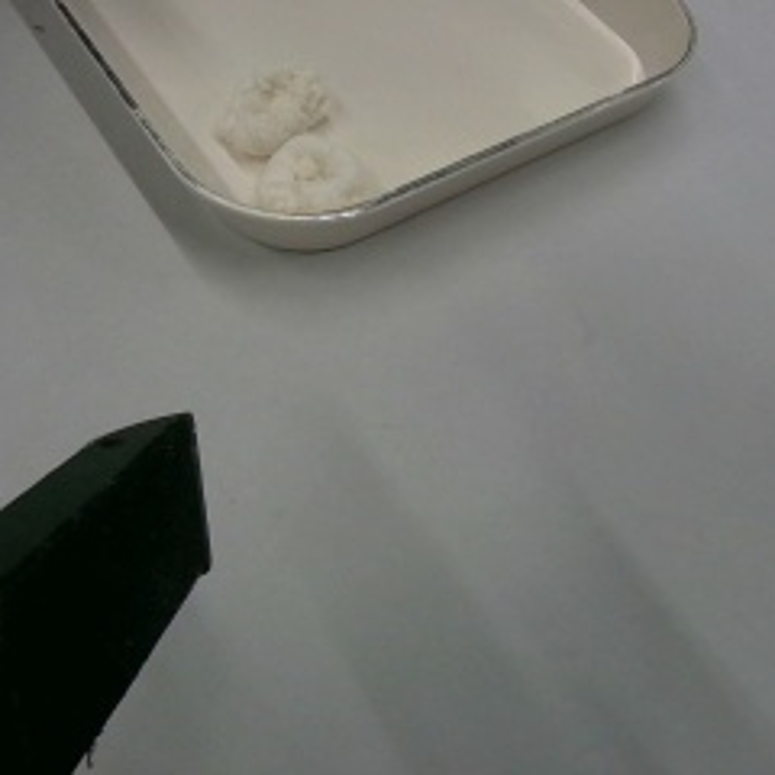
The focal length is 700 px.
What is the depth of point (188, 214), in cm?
16.1
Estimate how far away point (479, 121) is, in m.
0.186
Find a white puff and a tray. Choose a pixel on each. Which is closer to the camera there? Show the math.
White puff: at (279, 104), depth ≈ 16.5 cm
Tray: at (473, 82), depth ≈ 19.4 cm
Depths: 16.5 < 19.4
Closer to the camera: white puff
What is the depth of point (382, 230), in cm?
16.7
